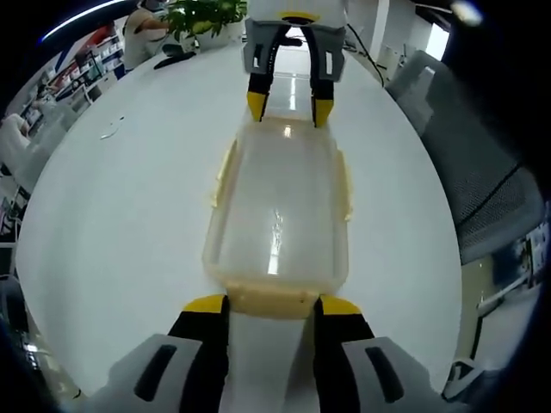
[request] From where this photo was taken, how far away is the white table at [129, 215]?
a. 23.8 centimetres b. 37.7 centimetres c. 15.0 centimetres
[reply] c
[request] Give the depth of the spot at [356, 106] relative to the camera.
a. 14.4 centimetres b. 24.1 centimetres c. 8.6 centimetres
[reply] b
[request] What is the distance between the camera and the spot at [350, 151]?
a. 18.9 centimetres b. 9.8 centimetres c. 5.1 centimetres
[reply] a
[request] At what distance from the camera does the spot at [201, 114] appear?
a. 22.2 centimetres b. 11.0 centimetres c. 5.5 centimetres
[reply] a
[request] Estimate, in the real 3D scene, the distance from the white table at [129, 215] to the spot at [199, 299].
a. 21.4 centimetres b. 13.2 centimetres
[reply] b
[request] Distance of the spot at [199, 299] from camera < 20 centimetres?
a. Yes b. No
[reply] a
